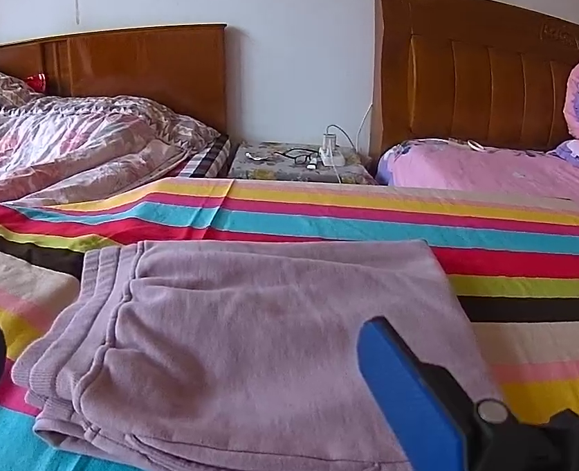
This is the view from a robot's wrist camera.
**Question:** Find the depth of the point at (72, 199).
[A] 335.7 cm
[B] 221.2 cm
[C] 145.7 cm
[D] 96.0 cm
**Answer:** [D] 96.0 cm

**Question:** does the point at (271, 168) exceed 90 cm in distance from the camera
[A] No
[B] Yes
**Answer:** [B] Yes

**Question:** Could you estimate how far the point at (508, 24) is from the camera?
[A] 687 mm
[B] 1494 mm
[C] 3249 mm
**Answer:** [B] 1494 mm

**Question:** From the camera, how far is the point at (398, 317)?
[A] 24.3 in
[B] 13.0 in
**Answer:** [B] 13.0 in

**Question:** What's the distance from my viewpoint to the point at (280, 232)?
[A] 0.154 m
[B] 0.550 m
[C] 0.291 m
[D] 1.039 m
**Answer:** [B] 0.550 m

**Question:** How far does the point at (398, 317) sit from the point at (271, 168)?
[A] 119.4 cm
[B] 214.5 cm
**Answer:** [A] 119.4 cm

